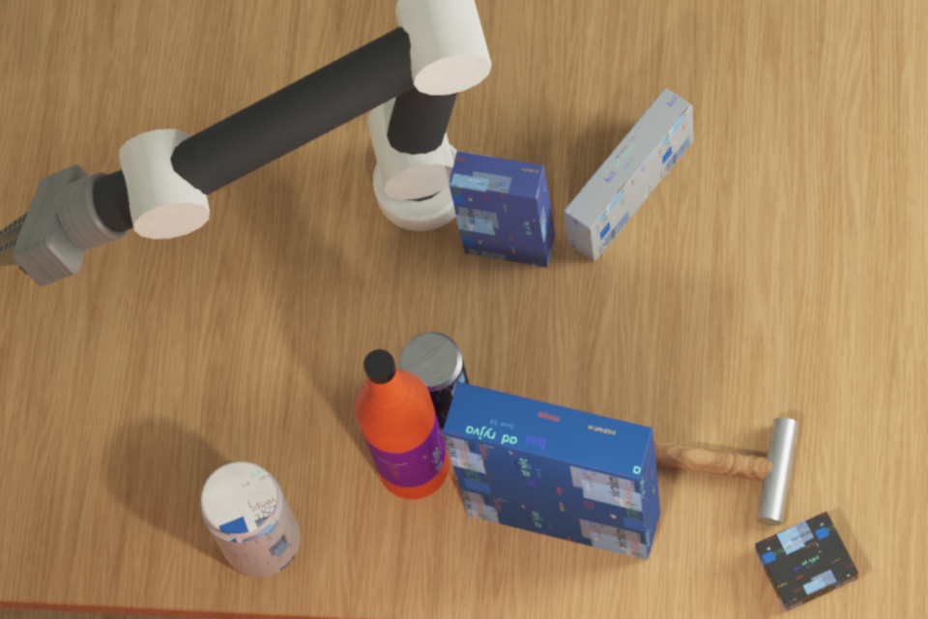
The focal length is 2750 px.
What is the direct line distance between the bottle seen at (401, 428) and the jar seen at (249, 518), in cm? 18
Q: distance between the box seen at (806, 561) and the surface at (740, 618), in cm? 9
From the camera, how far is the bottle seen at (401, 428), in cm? 271
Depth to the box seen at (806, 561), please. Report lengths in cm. 280
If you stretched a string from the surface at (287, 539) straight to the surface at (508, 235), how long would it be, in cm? 40
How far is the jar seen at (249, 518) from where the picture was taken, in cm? 275
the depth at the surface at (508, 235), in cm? 292
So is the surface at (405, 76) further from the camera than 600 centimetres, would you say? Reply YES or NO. NO
